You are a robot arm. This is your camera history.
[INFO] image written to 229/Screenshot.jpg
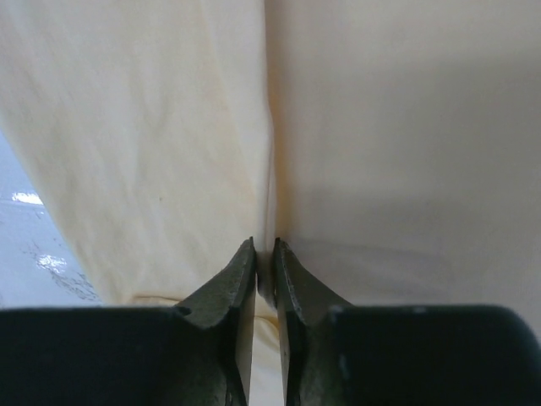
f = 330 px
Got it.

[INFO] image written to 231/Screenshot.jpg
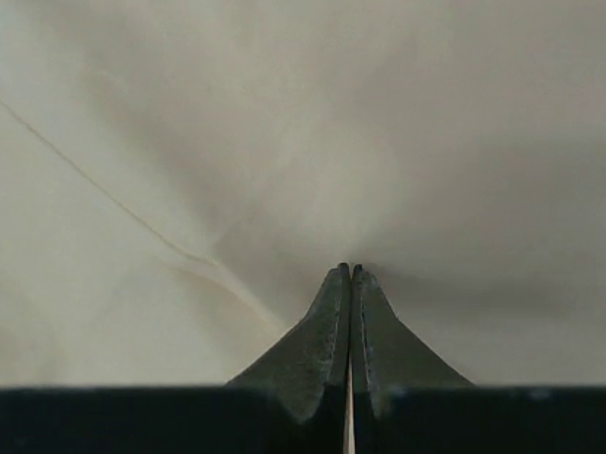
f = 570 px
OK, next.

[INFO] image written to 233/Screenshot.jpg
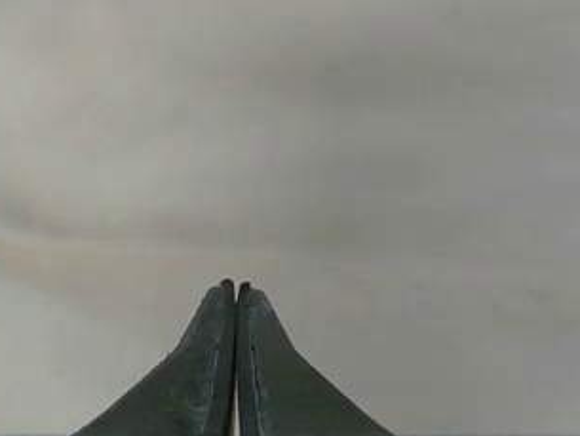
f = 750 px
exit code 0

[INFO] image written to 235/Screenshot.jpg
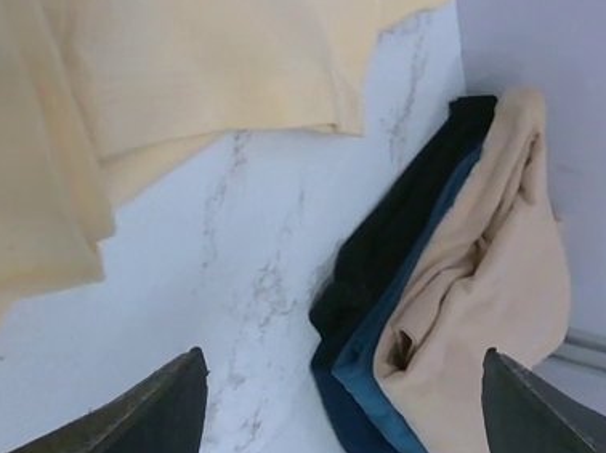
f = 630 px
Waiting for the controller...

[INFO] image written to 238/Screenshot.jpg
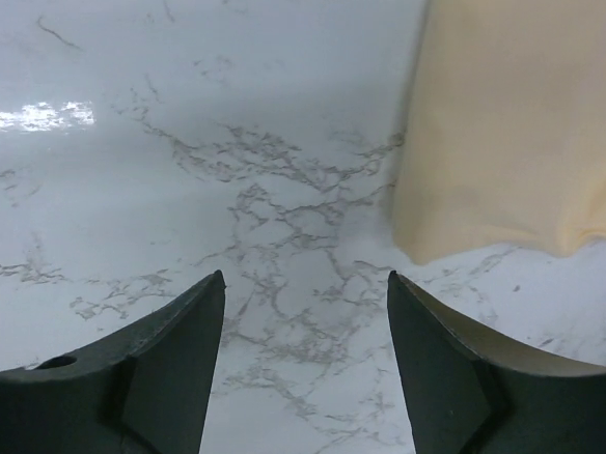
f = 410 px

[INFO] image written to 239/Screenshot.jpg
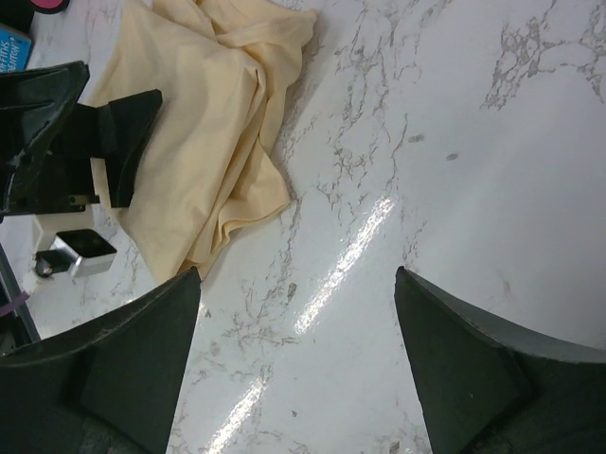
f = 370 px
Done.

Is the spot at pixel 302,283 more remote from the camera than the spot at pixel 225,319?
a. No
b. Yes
a
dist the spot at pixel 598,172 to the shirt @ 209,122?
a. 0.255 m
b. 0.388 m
a
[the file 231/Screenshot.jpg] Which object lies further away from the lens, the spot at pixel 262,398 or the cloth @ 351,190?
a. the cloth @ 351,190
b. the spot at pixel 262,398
a
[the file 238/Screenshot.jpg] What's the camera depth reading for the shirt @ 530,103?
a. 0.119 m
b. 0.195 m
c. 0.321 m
b
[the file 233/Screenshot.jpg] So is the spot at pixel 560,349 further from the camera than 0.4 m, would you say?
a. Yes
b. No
b
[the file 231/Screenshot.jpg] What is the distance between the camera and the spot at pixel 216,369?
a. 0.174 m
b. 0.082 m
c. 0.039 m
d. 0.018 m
a
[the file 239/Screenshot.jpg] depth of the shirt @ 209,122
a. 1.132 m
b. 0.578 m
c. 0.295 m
c
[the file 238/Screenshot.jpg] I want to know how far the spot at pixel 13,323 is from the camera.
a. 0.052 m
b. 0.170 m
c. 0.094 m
b
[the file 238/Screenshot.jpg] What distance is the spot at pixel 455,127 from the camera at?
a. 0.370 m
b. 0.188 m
b
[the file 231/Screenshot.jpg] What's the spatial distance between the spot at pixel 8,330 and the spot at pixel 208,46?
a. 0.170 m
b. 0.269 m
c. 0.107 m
c
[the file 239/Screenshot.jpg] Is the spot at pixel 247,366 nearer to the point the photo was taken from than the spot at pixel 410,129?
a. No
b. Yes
a
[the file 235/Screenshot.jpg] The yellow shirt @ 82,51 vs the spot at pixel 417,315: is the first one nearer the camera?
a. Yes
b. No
a
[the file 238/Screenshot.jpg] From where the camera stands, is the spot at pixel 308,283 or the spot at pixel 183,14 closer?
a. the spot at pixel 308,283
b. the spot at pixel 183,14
b
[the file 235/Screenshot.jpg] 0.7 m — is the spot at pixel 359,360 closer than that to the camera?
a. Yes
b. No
a
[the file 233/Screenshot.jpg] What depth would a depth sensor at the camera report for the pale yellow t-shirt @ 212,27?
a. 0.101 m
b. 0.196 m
b
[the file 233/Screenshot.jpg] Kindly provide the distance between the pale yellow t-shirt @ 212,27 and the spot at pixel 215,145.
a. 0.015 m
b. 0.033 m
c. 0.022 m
b
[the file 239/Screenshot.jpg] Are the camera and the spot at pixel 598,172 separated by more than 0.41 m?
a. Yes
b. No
b
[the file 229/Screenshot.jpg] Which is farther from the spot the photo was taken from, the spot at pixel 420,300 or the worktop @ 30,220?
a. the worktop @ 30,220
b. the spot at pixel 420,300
a
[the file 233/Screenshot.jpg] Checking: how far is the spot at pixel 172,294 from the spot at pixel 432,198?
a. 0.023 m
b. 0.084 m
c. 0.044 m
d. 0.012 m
b
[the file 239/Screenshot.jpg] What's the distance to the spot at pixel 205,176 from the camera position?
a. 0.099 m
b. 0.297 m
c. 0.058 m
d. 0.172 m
b
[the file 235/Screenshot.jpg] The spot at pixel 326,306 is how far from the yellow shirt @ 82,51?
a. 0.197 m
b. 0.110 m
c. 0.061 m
a
